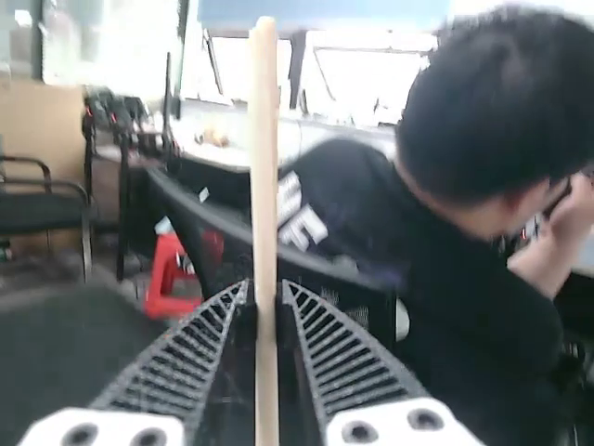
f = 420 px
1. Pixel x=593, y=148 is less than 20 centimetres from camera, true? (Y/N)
N
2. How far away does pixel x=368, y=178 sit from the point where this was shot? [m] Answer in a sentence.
In this image, the depth of pixel x=368, y=178 is roughly 0.501 metres.
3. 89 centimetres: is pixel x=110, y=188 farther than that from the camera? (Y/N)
Y
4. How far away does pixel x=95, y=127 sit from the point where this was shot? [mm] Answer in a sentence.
The range from the camera to pixel x=95, y=127 is 1795 millimetres.
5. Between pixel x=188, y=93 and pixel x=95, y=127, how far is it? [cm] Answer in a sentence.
From pixel x=95, y=127 to pixel x=188, y=93 it is 72.8 centimetres.
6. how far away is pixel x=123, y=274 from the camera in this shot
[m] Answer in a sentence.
Pixel x=123, y=274 sits 1.830 metres from the camera.
